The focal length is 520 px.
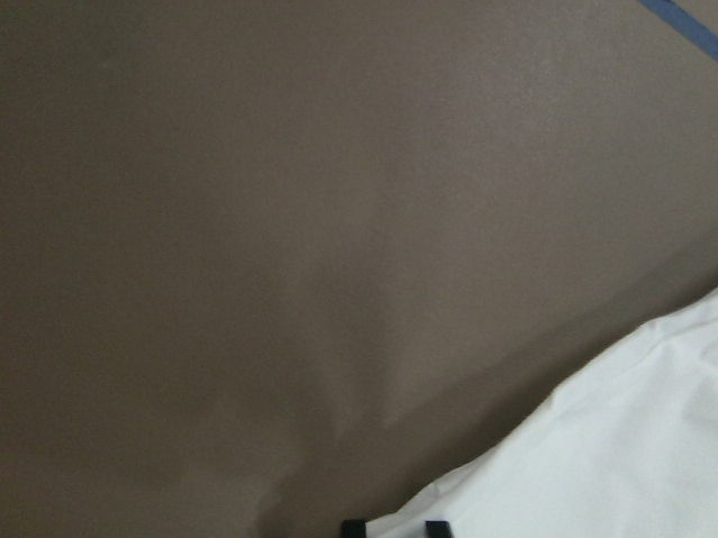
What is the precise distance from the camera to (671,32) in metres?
0.214

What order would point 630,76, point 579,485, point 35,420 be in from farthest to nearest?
1. point 630,76
2. point 579,485
3. point 35,420

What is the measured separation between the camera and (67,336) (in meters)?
0.152

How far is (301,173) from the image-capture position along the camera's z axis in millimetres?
172

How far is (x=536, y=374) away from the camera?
0.193m

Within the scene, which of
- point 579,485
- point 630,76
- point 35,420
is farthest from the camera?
point 630,76

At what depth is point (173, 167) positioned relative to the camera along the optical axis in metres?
0.162

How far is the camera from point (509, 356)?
19.0 centimetres

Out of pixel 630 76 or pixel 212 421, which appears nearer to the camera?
pixel 212 421

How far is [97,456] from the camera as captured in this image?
153 millimetres

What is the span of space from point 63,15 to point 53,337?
95 mm

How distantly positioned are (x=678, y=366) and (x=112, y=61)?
21.8cm

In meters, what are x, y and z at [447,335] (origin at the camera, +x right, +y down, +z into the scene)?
(0.031, 0.023, 0.184)

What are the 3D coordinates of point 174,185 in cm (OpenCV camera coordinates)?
(-5.7, -2.6, 16.2)

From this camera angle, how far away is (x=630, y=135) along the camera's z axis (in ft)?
0.679

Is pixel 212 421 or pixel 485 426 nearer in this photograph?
pixel 212 421

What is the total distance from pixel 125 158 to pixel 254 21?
0.060 m

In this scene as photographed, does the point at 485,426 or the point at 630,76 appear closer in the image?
the point at 485,426

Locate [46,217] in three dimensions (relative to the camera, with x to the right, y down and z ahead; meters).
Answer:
(-0.091, -0.015, 0.152)

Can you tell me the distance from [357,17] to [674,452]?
192 mm

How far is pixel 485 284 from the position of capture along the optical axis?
0.188 metres

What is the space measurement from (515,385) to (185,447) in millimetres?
115

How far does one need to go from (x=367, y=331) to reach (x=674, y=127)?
15.3 cm
